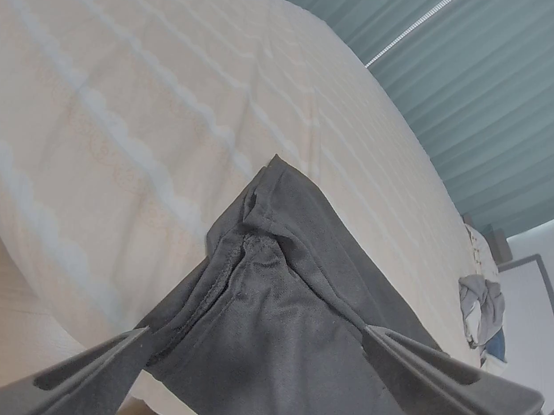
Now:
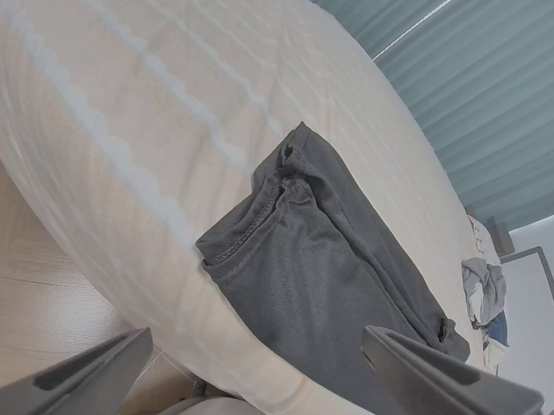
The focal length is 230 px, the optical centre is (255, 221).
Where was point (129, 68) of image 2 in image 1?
[62, 111]
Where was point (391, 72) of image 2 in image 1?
[386, 79]
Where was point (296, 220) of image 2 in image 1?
[260, 286]
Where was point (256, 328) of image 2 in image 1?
[208, 414]
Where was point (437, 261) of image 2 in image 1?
[432, 288]
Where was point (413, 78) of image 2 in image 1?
[409, 84]
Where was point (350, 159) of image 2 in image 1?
[336, 189]
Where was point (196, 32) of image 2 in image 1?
[154, 53]
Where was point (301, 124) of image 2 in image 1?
[275, 158]
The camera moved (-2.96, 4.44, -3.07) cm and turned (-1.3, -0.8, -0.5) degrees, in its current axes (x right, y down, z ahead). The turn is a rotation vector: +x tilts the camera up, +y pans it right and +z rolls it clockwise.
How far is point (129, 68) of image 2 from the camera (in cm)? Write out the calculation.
Same point in image 1: (62, 111)
Lens distortion: too large to triangulate
Depth ≈ 15.2 cm
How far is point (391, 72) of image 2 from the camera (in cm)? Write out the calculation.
Same point in image 1: (386, 79)
Lens distortion: too large to triangulate
Depth ≈ 120.6 cm
